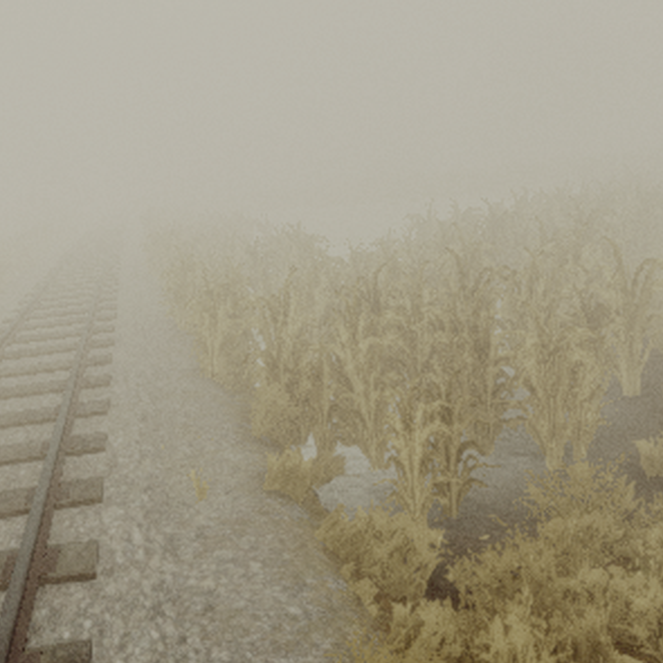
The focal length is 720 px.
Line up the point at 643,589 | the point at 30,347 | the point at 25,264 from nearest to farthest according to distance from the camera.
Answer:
the point at 643,589 < the point at 30,347 < the point at 25,264

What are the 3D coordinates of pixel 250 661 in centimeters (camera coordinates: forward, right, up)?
(428, -51, -195)

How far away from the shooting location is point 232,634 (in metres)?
4.52

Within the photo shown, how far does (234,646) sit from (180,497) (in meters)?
2.18

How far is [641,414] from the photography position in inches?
376

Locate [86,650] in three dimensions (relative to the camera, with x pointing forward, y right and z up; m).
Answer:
(4.03, -1.43, -1.86)

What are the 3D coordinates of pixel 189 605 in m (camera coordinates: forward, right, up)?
(4.82, -0.98, -1.86)

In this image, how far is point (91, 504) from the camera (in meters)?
5.97

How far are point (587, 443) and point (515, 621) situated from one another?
406 centimetres

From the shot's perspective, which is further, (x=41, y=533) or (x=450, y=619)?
(x=41, y=533)

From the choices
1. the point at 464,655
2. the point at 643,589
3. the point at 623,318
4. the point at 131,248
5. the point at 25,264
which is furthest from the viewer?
the point at 131,248

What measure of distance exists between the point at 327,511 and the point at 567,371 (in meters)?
2.79

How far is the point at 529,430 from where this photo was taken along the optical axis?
8124 millimetres

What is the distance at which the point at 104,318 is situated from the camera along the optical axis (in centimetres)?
1398

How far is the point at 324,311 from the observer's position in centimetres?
1293

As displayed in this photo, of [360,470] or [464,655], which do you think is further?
[360,470]

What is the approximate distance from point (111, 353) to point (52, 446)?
14.5 feet

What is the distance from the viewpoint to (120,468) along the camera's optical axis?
6729 millimetres

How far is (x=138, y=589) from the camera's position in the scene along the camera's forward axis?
4.78 metres
